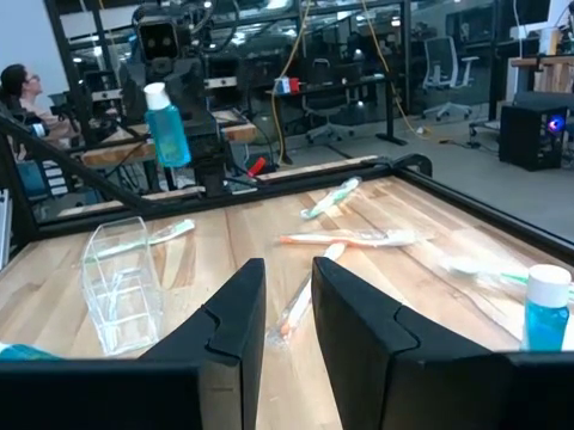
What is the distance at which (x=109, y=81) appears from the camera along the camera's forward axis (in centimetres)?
44.7

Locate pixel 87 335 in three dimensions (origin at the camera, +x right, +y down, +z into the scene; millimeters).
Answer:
(-218, 131, 411)

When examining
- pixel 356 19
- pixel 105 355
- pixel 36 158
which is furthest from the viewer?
pixel 356 19

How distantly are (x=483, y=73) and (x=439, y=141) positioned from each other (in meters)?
1.172

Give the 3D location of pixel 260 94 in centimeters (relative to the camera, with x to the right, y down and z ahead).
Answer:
(-30.0, -131.0, 424.6)

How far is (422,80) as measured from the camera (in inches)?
201.34

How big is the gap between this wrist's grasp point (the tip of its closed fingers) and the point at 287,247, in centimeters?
44.4

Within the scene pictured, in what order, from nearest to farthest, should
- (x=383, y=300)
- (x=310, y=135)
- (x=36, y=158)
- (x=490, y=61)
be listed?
(x=383, y=300)
(x=36, y=158)
(x=490, y=61)
(x=310, y=135)

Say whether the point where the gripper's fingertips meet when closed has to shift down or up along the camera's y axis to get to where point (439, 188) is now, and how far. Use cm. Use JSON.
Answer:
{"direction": "up", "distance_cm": 6.4}

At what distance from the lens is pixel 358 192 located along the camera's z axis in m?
0.738

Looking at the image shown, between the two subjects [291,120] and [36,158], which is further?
[291,120]

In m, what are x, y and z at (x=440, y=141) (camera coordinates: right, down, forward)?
(1.645, -0.793, 4.324)

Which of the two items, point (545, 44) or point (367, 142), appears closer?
point (545, 44)

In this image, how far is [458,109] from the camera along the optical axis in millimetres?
5083

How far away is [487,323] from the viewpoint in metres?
0.363

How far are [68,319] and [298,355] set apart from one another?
282 mm

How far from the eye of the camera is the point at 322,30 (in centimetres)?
419.9

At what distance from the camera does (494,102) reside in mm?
4142

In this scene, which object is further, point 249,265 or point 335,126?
point 335,126

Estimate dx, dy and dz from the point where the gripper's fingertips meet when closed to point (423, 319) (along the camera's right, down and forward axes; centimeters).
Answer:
(2.3, 0.1, -3.5)

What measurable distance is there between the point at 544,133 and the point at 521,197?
27.61 inches

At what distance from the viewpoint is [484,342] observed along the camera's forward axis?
34.0 centimetres

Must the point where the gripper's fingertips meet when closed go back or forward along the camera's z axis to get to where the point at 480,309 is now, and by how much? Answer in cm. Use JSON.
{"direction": "forward", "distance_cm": 27.3}

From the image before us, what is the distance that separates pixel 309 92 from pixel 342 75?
18.15 inches

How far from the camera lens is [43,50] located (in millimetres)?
3367

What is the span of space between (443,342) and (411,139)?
473.7 centimetres

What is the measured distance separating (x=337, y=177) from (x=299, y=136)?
12.989 feet
